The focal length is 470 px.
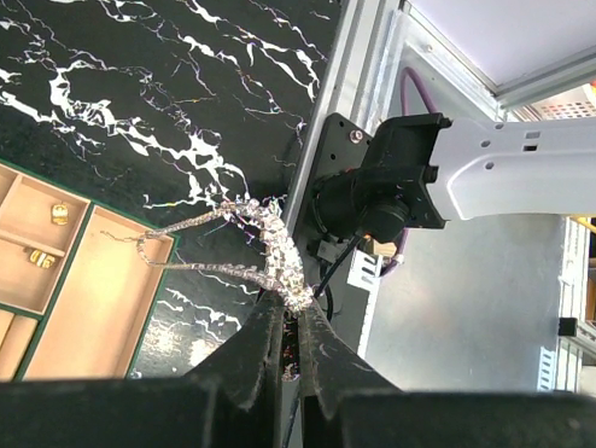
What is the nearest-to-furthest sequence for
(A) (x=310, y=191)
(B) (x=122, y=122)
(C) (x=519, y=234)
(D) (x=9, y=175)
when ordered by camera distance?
(D) (x=9, y=175) → (B) (x=122, y=122) → (A) (x=310, y=191) → (C) (x=519, y=234)

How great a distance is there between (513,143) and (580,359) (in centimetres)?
59.2

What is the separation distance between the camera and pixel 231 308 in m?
0.41

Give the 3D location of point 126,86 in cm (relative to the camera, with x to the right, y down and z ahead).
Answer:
(-13.8, -11.1, 38.2)

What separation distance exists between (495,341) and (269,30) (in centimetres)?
47.1

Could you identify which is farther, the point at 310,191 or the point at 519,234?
the point at 519,234

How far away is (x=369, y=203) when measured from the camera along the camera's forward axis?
37.1cm

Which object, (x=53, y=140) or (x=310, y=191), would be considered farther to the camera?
(x=310, y=191)

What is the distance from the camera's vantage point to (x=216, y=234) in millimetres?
407

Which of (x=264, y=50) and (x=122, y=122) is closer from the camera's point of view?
(x=122, y=122)

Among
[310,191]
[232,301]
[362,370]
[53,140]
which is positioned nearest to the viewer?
[362,370]

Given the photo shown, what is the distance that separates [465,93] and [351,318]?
0.37 m

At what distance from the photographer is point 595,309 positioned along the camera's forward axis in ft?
8.07

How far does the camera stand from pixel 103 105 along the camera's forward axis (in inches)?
14.51

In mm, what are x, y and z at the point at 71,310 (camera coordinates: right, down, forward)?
(-160, 61, 328)

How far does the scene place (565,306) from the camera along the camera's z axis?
731 millimetres

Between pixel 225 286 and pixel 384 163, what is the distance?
0.17 meters

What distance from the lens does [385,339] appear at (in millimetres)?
499

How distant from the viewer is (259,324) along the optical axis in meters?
0.11

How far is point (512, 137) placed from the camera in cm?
31.4

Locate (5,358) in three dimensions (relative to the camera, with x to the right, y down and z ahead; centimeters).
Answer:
(-18.3, 8.3, 28.8)

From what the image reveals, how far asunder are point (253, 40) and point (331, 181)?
15.7 centimetres

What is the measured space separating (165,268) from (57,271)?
0.251 ft
